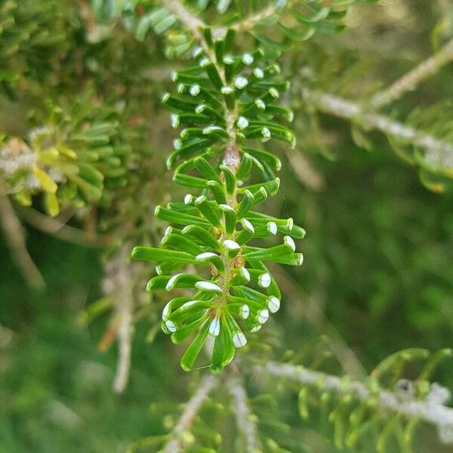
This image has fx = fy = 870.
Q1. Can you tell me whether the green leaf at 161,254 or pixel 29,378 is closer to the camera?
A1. green leaf at 161,254

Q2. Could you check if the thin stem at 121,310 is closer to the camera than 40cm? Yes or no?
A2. Yes.

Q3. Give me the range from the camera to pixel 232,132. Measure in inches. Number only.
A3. 9.2

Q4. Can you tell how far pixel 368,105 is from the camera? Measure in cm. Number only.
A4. 31.1

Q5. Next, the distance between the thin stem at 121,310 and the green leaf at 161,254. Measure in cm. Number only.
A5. 12.1

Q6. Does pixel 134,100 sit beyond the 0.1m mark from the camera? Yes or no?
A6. Yes.

